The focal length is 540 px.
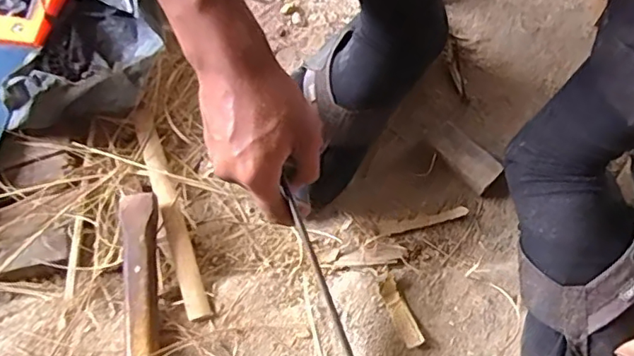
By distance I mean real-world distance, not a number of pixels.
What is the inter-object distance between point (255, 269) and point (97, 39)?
29.6cm

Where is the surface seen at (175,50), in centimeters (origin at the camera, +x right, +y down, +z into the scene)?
(-14.3, -12.9, 58.6)

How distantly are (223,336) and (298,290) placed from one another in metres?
0.071

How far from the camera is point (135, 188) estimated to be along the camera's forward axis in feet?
1.659

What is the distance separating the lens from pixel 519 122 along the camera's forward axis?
54.7cm

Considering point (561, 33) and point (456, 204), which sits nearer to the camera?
point (456, 204)

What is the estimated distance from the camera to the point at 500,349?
0.413 meters

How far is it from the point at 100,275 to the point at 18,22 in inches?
10.51

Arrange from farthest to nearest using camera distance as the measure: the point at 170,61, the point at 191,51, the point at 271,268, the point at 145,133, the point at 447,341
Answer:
the point at 170,61, the point at 145,133, the point at 271,268, the point at 447,341, the point at 191,51

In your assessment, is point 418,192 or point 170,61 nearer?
point 418,192

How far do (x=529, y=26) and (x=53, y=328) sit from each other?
554mm

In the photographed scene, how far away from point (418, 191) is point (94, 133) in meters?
0.306

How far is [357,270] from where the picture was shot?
1.524 ft

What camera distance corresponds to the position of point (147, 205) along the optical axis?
0.462m

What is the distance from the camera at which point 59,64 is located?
0.559m

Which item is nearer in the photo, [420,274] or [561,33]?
[420,274]

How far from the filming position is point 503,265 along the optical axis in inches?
17.86

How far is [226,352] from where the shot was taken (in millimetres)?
415

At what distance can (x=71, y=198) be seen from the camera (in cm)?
48.8

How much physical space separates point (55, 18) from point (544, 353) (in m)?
0.548

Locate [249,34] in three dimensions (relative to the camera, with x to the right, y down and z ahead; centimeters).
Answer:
(-4.3, -9.4, 37.4)

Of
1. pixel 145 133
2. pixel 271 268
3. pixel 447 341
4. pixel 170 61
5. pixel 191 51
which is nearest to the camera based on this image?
pixel 191 51

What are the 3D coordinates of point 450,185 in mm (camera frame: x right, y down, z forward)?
(130, 8, 513)
